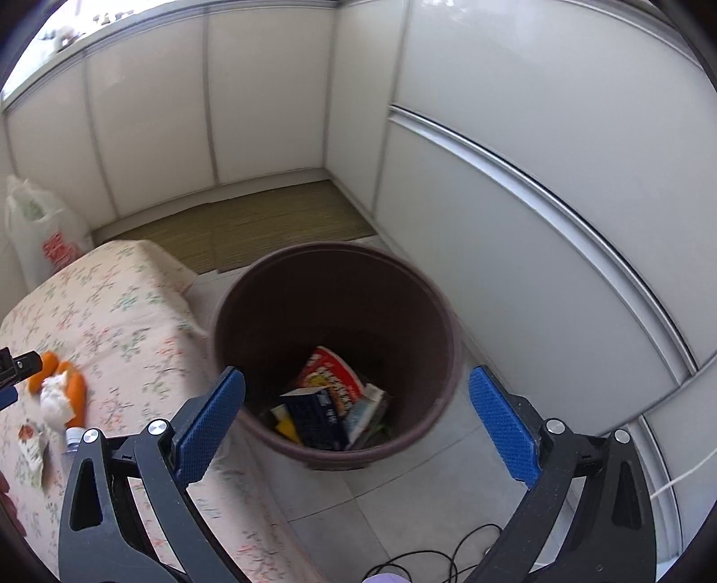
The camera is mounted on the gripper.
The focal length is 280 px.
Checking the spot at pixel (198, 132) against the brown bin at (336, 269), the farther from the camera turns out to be the spot at pixel (198, 132).
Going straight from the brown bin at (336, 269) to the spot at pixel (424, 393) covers 19.5 cm.
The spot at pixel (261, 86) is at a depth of 64.8 cm.
